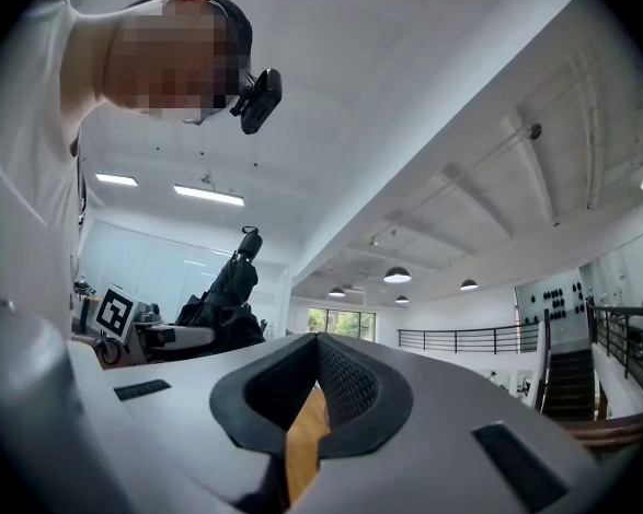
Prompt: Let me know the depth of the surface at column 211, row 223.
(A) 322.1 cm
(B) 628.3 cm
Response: A

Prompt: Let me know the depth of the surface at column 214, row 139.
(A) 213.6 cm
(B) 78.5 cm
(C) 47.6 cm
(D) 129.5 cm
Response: A

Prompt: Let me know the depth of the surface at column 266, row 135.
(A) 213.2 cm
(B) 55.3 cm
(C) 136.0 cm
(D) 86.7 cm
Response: A

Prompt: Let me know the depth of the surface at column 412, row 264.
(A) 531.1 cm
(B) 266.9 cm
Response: A

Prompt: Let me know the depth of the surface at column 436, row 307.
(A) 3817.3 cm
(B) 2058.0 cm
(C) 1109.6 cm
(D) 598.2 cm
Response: D

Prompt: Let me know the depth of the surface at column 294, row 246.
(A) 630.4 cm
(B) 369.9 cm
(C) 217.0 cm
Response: B

